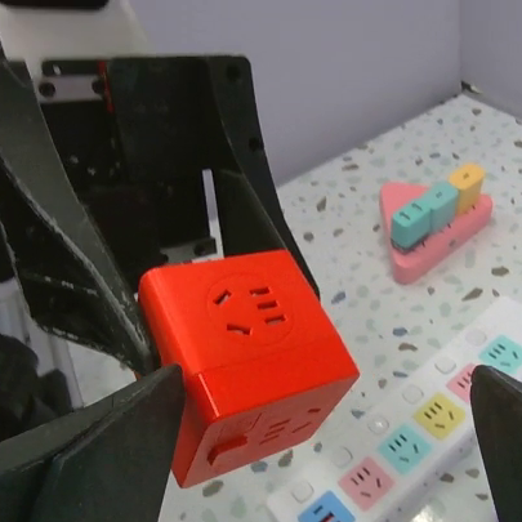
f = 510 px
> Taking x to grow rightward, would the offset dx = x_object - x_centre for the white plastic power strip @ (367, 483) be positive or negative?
positive
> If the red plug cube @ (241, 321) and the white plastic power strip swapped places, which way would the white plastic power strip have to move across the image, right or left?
left
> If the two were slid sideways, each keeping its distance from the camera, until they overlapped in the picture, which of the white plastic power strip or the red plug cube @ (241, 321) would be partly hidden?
the white plastic power strip
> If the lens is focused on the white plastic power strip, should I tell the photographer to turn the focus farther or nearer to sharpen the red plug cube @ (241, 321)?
nearer
